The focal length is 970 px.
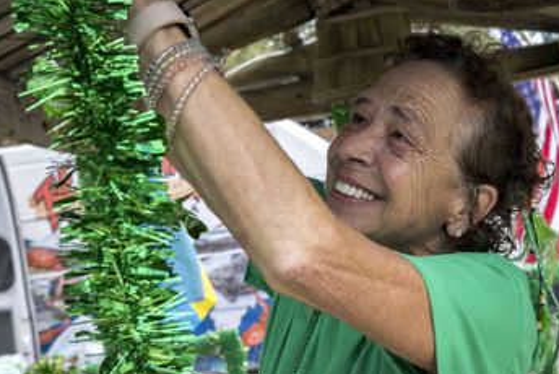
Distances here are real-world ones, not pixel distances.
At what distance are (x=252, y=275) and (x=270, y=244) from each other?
2.89 feet

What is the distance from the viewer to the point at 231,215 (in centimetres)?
109

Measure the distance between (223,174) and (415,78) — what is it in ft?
2.36

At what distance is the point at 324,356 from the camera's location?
1640mm

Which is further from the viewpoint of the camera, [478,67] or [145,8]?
[478,67]

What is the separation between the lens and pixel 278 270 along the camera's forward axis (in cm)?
107

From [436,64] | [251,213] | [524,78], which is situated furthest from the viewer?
[524,78]

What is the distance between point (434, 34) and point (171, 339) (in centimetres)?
97

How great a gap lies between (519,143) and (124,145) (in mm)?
859

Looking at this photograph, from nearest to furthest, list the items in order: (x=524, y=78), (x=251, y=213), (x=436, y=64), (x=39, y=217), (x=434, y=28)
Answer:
1. (x=251, y=213)
2. (x=436, y=64)
3. (x=434, y=28)
4. (x=524, y=78)
5. (x=39, y=217)

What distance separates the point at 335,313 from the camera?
3.75ft

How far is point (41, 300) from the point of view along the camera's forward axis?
31.0 ft

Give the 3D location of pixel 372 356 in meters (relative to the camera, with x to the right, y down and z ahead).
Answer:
(0.15, 0.27, 1.55)

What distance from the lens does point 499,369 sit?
141 cm

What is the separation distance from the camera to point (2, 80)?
2944 millimetres

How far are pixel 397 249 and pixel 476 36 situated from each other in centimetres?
57

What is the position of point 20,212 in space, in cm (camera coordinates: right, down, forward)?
(-242, 24, 937)

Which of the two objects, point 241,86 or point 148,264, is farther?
point 241,86

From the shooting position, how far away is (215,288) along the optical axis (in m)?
9.39

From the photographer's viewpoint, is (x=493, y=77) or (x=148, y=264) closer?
(x=148, y=264)

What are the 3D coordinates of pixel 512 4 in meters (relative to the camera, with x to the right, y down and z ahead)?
(0.73, -0.58, 2.99)

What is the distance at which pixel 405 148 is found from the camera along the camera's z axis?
5.29ft

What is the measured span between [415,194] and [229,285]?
7.90 meters
